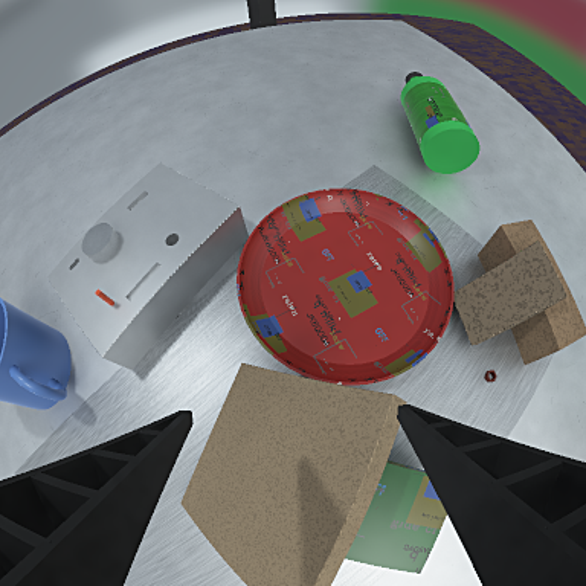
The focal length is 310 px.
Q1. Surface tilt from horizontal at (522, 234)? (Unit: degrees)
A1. 0

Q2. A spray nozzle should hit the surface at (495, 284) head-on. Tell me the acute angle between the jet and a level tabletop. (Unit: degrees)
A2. 40

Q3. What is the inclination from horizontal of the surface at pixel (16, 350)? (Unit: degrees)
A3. 90

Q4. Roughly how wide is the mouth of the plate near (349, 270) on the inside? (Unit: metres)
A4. 0.181

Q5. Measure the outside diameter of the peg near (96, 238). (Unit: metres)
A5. 0.034

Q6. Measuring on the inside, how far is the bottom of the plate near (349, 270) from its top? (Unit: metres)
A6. 0.015

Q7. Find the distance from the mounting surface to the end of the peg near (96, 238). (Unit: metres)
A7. 0.015

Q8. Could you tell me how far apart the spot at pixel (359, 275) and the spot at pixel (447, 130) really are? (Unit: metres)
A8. 0.186

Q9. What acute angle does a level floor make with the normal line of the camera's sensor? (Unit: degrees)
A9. 65

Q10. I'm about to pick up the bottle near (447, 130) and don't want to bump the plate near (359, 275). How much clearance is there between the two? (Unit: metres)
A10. 0.082

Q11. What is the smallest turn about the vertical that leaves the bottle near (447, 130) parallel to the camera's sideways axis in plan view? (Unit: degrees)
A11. 88

